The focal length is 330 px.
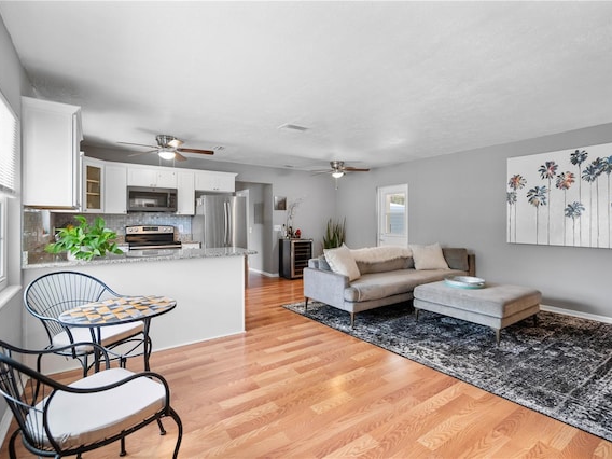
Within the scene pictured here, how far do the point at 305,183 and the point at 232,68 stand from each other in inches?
199

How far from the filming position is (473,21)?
1.96 m

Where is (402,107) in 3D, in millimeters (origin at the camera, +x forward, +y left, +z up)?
(3414, -1006, 1273)

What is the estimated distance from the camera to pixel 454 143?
4.97 m

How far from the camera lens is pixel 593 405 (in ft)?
7.14

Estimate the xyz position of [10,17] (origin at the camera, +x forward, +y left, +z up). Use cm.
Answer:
(197, 174, 124)

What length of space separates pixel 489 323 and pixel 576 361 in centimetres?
72

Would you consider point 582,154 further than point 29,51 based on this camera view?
Yes

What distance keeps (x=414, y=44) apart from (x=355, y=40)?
0.41m

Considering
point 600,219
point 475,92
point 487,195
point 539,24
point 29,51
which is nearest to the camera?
point 539,24

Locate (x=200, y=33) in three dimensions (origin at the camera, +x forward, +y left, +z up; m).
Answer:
(2.13, 0.67, 1.26)

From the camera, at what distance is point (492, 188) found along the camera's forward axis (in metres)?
5.09

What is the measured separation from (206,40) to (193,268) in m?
2.06

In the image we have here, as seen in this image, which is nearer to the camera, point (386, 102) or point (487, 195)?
point (386, 102)

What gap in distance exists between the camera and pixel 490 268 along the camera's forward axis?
5.17 m

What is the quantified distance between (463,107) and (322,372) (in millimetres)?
2957

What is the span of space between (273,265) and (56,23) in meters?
5.78

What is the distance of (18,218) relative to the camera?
7.70ft

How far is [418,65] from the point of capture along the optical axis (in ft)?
8.24

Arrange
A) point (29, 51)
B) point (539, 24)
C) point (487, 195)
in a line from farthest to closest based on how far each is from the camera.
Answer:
1. point (487, 195)
2. point (29, 51)
3. point (539, 24)

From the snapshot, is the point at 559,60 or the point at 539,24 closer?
the point at 539,24

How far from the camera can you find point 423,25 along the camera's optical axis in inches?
79.0

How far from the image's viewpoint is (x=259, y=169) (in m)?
7.00
